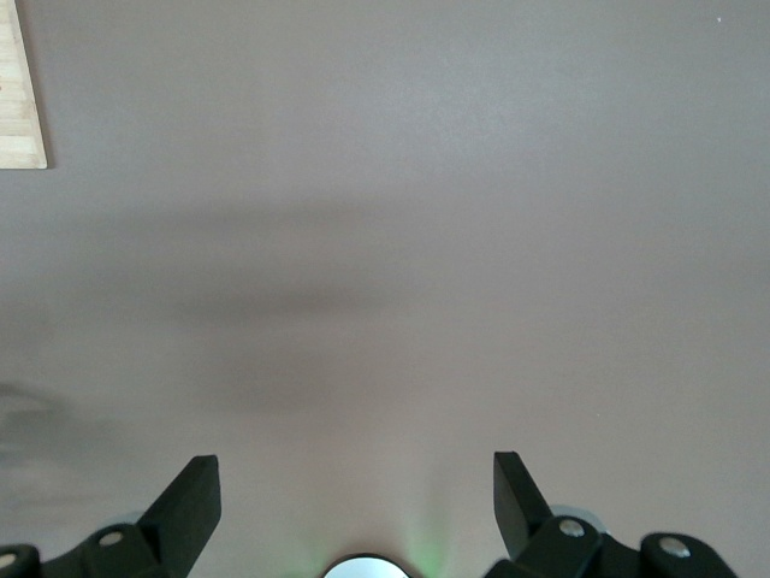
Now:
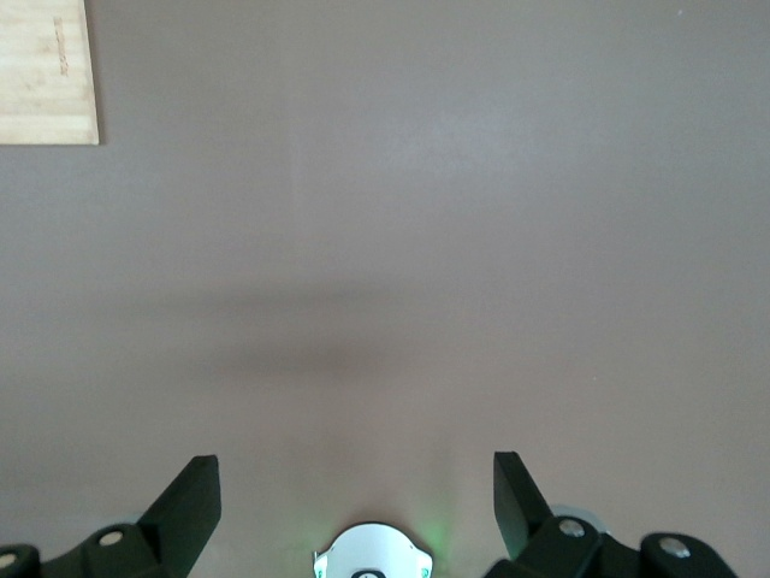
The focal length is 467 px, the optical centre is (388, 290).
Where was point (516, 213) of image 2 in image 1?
[521, 246]
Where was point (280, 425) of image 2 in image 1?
[267, 462]
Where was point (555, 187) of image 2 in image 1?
[564, 217]
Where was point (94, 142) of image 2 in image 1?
[41, 166]
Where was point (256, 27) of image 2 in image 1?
[224, 32]
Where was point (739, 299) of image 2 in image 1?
[753, 333]
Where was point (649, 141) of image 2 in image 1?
[670, 167]
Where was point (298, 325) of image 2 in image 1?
[284, 363]
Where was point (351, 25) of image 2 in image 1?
[336, 32]
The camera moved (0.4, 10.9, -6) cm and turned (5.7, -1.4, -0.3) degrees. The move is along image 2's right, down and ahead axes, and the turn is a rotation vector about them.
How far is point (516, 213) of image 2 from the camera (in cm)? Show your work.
In image 1: (521, 246)
Lens distortion: small
Corrected for the turn = (521, 246) rotated by (-5.7, 1.4, 0.3) degrees = (533, 293)
Shift in y = 293 − 213 = 80 px
Pixels from centre = 293 − 290 = 3 px
Depth = (focal length × move down − pixels from centre × move ahead) / shift = (467 × 10.9 − 3 × (-6)) / 80 = (5090.3 − (-18)) / 80 = 5108.3 / 80 = 63.9 cm
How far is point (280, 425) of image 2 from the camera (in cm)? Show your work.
In image 1: (267, 462)
Lens distortion: small
Corrected for the turn = (267, 462) rotated by (-5.7, 1.4, 0.3) degrees = (273, 515)
Shift in y = 515 − 425 = 90 px
Pixels from centre = 515 − 290 = 225 px
Depth = (focal length × move down − pixels from centre × move ahead) / shift = (467 × 10.9 − 225 × (-6)) / 90 = (5090.3 − (-1350)) / 90 = 6440.3 / 90 = 71.6 cm
